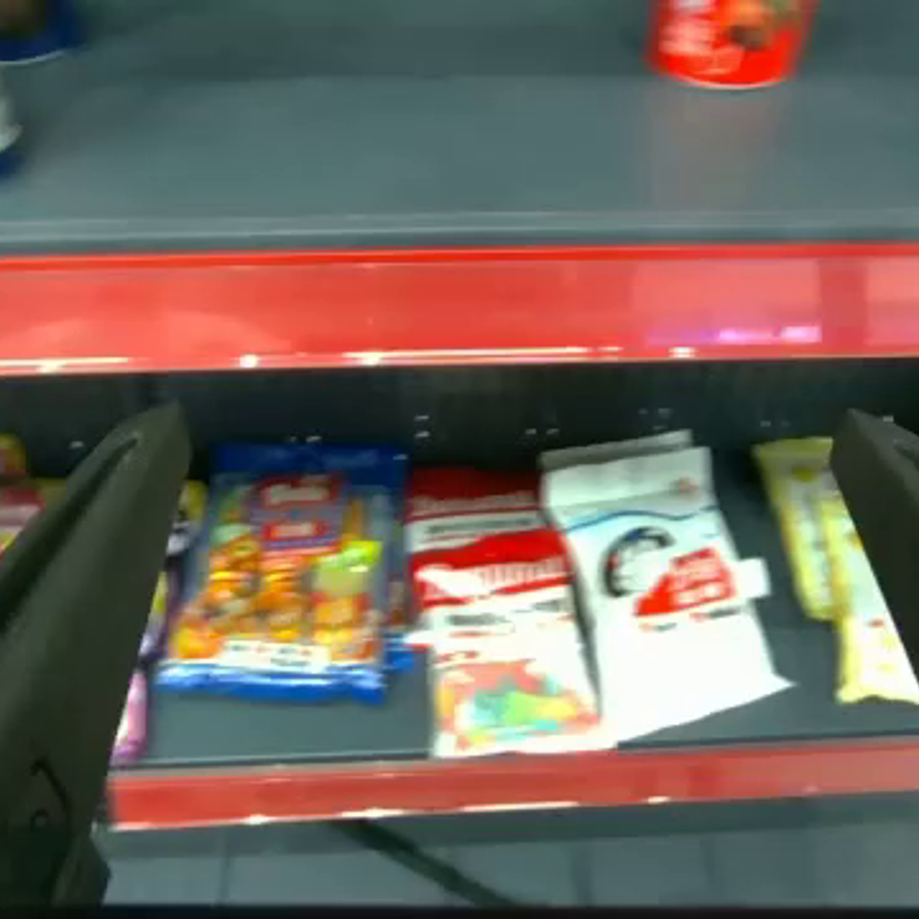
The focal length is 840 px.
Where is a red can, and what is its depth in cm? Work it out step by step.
Position in the image: (728, 42)
Opposite edges: (652, 44), (800, 44)
Size in the image = 800 - 652 = 148 px
Physical size ≈ 6.5 cm
Depth = focal length × physical size / size in the image = 840 × 6.5 / 148 = 36.9 cm
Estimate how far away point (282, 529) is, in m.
0.682
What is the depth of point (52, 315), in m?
0.288
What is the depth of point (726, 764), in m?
0.603
